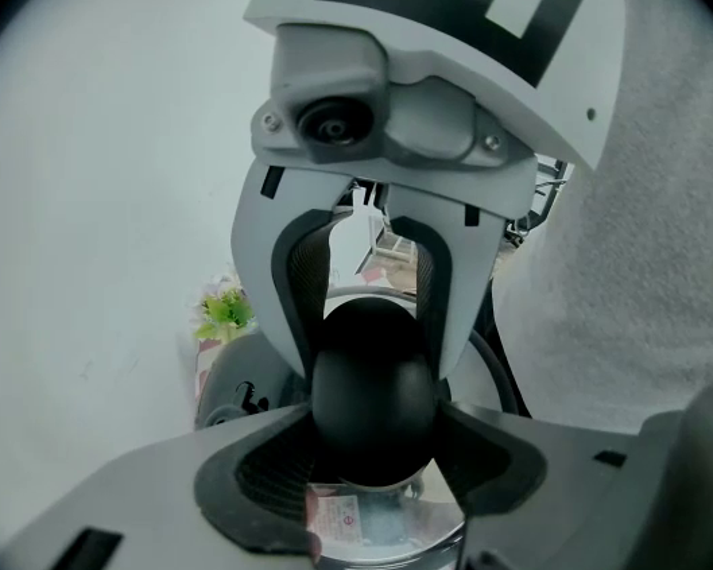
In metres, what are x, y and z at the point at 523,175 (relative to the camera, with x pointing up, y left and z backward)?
(0.052, -0.075, -0.071)

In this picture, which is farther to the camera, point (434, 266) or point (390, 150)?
point (434, 266)

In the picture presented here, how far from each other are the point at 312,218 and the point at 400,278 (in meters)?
1.636

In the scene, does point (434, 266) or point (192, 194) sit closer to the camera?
point (434, 266)

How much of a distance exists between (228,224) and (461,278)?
0.615 m

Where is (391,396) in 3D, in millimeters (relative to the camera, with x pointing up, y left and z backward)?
(-50, -15, -81)

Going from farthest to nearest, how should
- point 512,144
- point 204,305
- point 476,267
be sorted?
1. point 204,305
2. point 476,267
3. point 512,144

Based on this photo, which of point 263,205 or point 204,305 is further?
point 204,305

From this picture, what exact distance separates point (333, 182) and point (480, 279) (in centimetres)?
8.6

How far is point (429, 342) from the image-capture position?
4.32 inches

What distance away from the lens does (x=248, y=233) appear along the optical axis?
100 mm

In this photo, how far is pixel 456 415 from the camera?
2.68 inches

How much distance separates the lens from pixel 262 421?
0.063 m

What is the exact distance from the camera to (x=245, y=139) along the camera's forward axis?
485 mm

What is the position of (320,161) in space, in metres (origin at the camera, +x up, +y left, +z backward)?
(0.051, 0.015, -0.077)

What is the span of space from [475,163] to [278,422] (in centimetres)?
12.7

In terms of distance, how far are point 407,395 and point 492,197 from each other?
99 mm

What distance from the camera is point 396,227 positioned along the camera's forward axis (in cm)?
9.5

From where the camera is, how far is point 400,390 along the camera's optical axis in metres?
0.083

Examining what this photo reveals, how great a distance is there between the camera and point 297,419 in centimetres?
7.0

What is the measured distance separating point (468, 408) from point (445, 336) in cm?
4.4

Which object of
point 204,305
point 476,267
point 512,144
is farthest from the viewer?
point 204,305

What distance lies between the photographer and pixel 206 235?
46.7 cm
